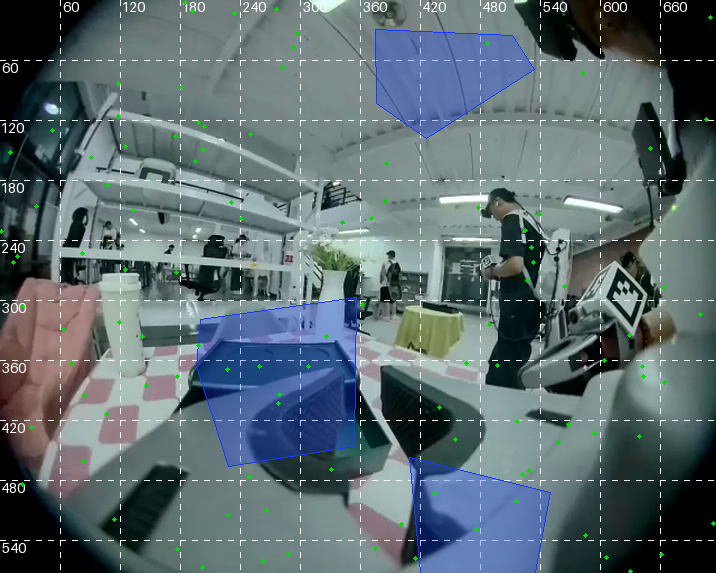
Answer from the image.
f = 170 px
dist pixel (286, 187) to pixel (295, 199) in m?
0.34 m.
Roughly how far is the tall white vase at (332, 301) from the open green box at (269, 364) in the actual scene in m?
0.29 m.
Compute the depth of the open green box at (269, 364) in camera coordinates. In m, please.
0.24 m.
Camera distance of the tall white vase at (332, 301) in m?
0.51 m.
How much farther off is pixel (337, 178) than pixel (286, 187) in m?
1.02 m.
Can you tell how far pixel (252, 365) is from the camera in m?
0.22 m.
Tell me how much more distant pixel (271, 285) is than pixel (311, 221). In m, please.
1.98 m.
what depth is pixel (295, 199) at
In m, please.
1.87 m.
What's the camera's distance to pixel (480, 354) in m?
2.14 m.
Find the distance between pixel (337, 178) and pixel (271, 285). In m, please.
2.68 m.
